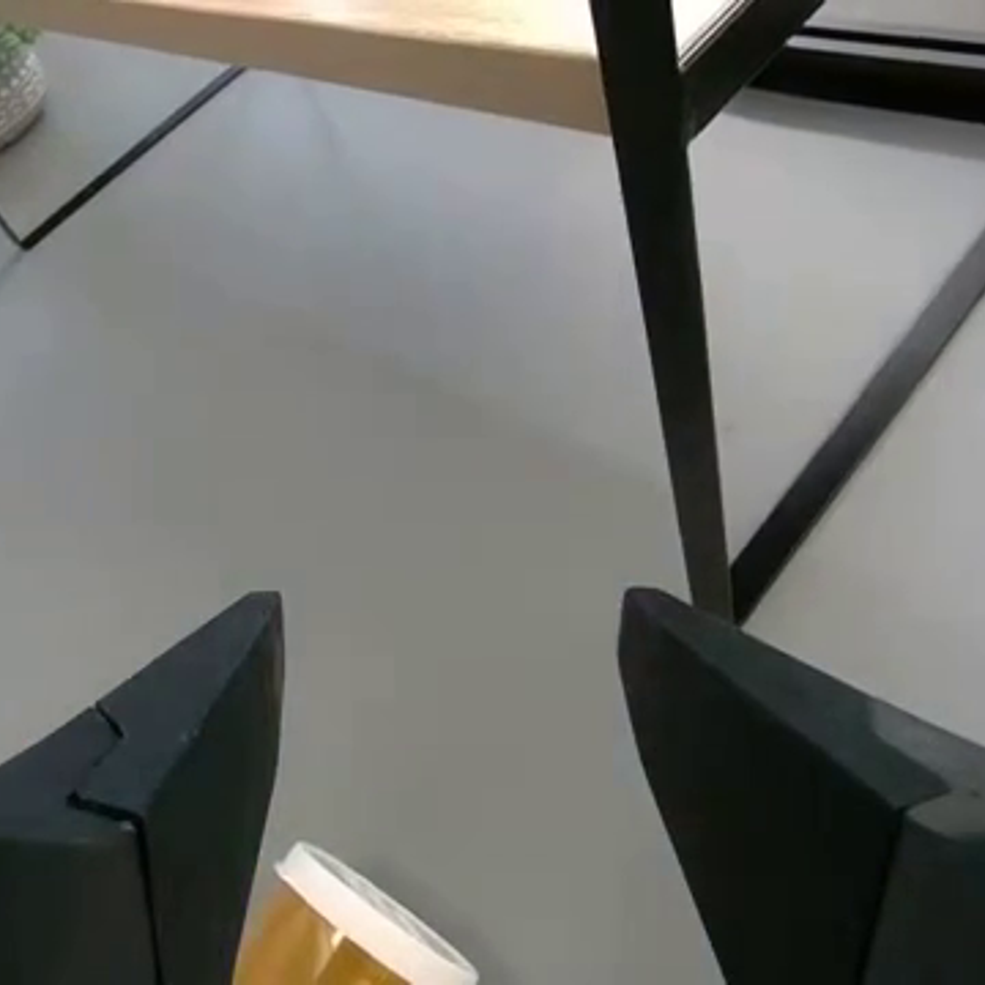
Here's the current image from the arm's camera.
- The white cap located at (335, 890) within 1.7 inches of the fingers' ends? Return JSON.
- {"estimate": false}
